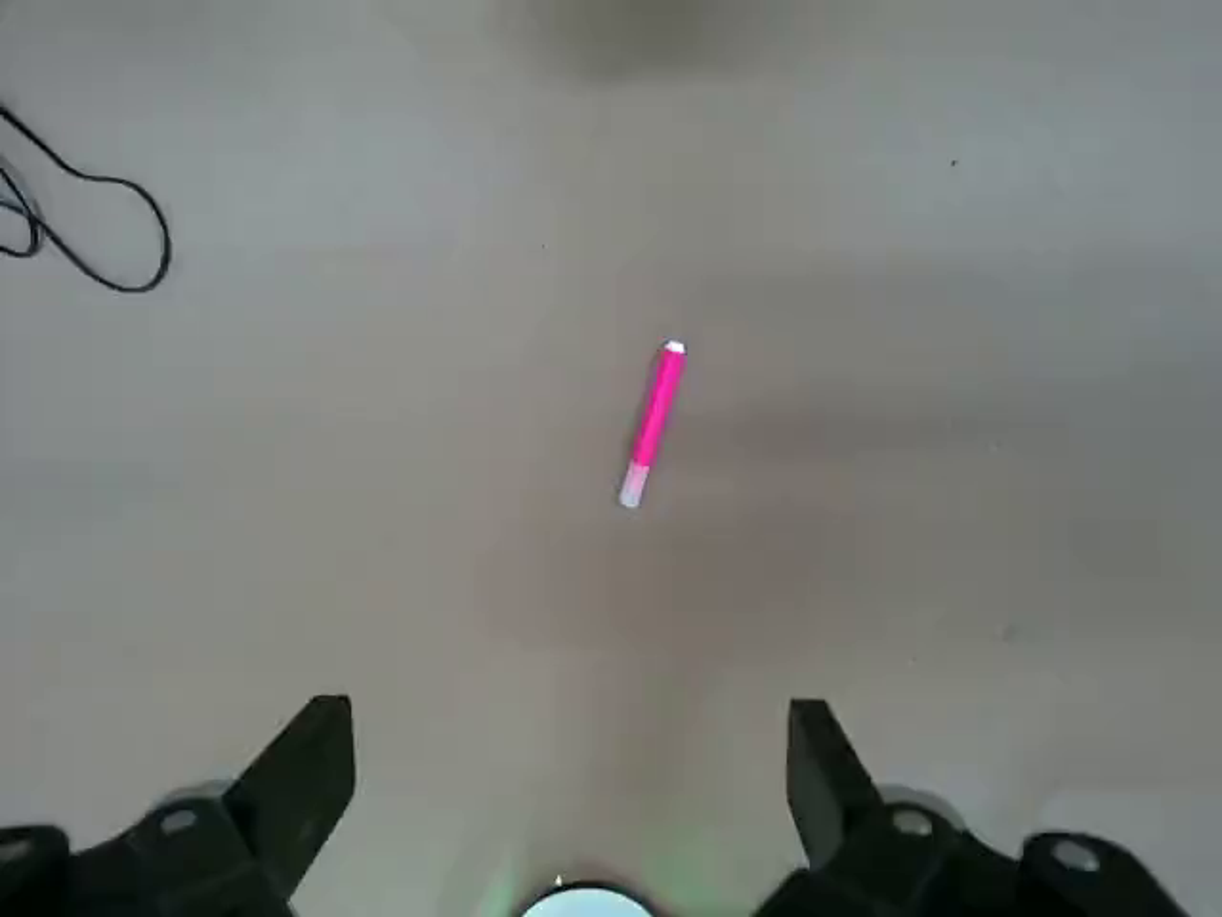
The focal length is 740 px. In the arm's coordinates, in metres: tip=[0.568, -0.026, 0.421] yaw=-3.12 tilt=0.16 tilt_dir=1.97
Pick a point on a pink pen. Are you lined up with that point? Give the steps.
Pink pen: pixel (652, 425)
Going straight down, the gripper lands at: (579, 383)
Gap right in the image ≈ 0.054 m
Gap up in the image ≈ -0.030 m
Image right, in the arm's axes = (cos(yaw), sin(yaw)) = (cos(-3.12), sin(-3.12)) = (-1.000, -0.022)
Image up, in the arm's axes = (-sin(yaw), cos(yaw)) = (0.022, -1.000)
Move = gap right · image right + gap up · image up = 0.054 · (-1.000, -0.022) + (-0.030) · (0.022, -1.000) = (-0.055, 0.029) m
Target = tip + move = (0.568, -0.026) + (-0.055, 0.029) = (0.513, 0.003) m
Distance to move = √((-0.055)² + 0.029²) = 0.062 m
Lined up (within 0.02 m)? 0.062 ≥ 0.02, so no
